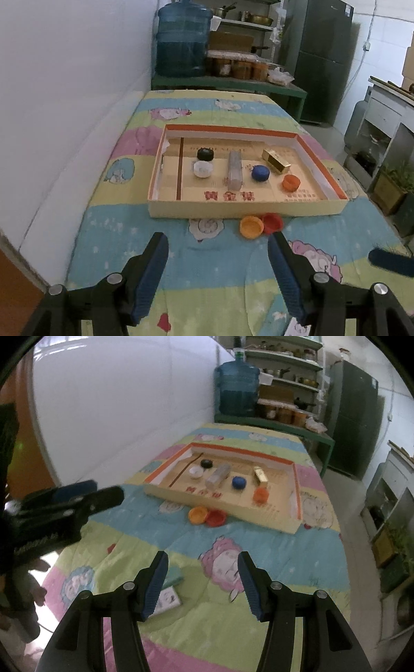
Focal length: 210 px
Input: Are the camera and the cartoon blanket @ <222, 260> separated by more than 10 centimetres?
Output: Yes.
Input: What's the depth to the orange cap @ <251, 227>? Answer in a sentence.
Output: From the viewpoint of this photo, the orange cap @ <251, 227> is 26.4 centimetres away.
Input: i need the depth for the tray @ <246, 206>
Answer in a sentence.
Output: The scene depth at the tray @ <246, 206> is 26.9 centimetres.
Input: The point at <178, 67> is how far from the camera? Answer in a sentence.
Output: The point at <178, 67> sits 94.8 centimetres from the camera.
